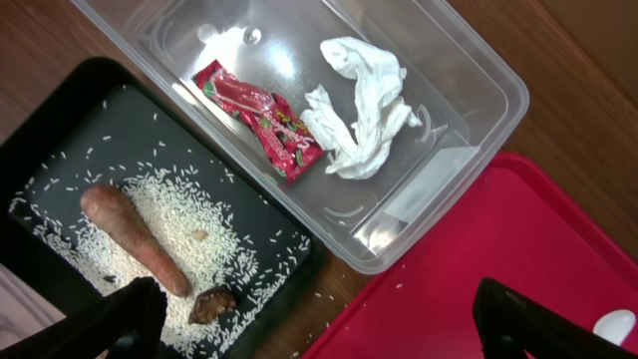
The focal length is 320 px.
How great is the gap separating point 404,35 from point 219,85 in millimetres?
182

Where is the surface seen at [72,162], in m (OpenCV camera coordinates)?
(-0.236, -0.018, 0.306)

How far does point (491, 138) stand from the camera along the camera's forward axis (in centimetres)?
23.4

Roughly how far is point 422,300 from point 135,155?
318mm

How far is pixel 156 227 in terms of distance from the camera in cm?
30.8

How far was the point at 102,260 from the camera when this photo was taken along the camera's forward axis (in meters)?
0.303

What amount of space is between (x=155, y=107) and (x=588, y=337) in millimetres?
344

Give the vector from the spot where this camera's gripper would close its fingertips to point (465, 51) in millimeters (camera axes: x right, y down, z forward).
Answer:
(107, -128, 139)

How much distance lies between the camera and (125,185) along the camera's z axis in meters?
0.308

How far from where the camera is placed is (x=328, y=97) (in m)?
0.314

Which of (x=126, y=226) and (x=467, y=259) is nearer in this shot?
(x=126, y=226)

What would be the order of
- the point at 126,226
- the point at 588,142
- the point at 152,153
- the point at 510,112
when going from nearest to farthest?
the point at 510,112, the point at 126,226, the point at 152,153, the point at 588,142

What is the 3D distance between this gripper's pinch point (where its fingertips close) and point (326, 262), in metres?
0.232

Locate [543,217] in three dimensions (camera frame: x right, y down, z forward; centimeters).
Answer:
(23.8, 4.0, 34.0)

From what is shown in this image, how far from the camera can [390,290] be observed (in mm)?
324

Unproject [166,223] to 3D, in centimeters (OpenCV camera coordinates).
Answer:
(-14.6, 4.1, 30.9)

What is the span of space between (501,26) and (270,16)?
0.247 metres

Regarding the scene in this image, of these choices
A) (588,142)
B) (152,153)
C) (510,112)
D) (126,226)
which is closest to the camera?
(510,112)

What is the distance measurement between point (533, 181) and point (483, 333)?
1.002 ft

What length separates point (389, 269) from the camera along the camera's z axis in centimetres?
32.4

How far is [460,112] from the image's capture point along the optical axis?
32.6cm

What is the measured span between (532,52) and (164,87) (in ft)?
1.207

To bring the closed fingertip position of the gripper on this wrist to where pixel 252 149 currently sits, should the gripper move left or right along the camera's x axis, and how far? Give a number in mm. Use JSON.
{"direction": "left", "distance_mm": 64}

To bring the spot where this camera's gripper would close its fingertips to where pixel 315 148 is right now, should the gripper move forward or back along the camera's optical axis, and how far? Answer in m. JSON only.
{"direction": "forward", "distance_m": 0.214}

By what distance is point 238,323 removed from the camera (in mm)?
313

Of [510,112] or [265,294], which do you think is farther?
[265,294]
